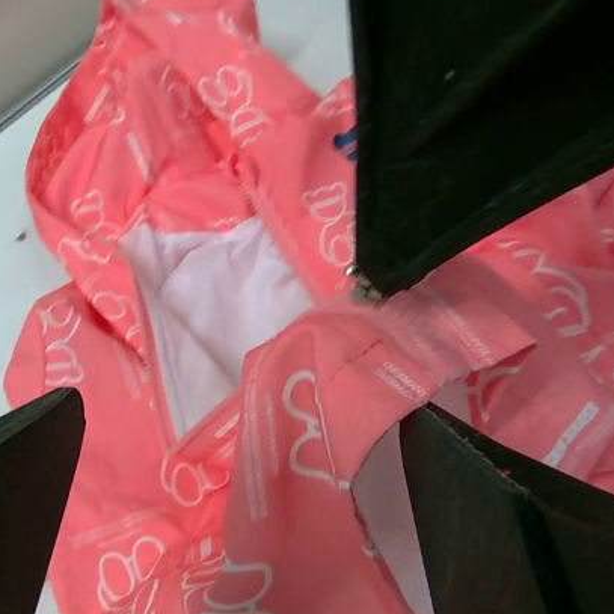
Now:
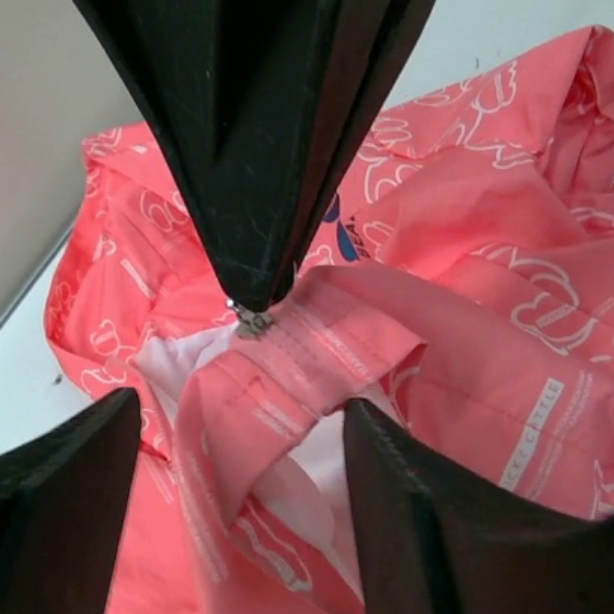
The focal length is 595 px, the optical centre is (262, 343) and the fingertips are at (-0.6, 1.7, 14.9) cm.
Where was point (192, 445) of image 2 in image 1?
[274, 389]
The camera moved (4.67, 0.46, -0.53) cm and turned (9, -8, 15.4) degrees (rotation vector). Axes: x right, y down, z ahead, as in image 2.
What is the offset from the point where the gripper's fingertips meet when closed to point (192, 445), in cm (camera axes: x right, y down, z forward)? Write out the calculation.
Same point in image 1: (274, 389)
Lens distortion: small
Corrected for the turn = (274, 389) rotated by (-9, 8, -15.4) degrees = (384, 469)
Shift in x = 384 − 192 = 192 px
Pixels from centre = 384 − 262 = 122 px
Depth = (focal length × move right − pixels from centre × move ahead) / shift = (595 × 4.67 − 122 × (-0.53)) / 192 = (2778.65 − (-64.66)) / 192 = 2843.31 / 192 = 14.8 cm
Right of the camera = (x − centre x) × depth / focal length = (192 − 262) × 14.8 / 595 = -1.7 cm
Down from the camera = (y − centre y) × depth / focal length = (445 − 343) × 14.8 / 595 = 2.5 cm
From the fingertips = (right, down, depth) − fingertips = (-1.7, 2.5, 14.8) − (-0.6, 1.7, 14.9) = (-1.1, 0.8, -0.1) cm
Between the fingers? yes
